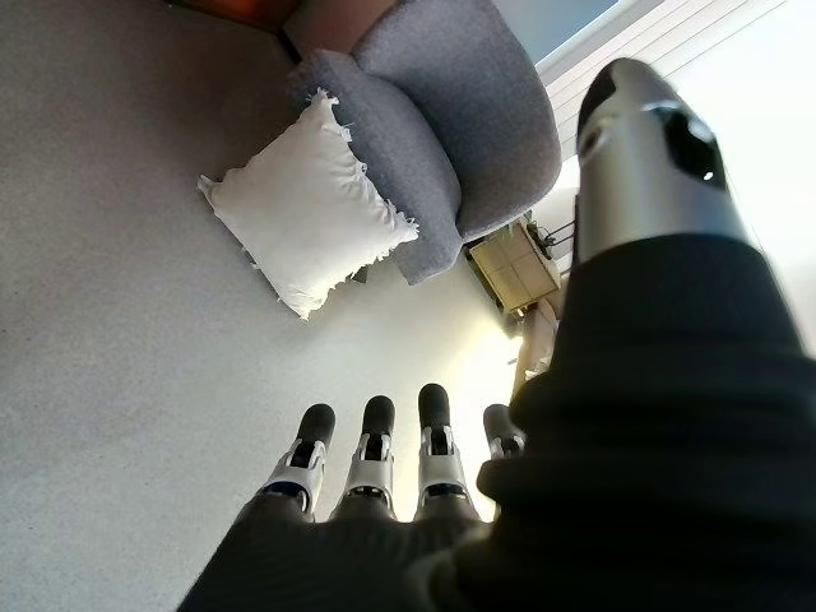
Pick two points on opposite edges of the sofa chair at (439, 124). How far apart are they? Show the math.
True size ≈ 59.7 cm
Edge pixels: (377, 23), (502, 225)
Size in pixels = √((502 - 377)² + (225 - 23)²) = 238 px
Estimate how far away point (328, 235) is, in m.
0.86
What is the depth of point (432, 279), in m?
1.71
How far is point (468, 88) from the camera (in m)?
1.27
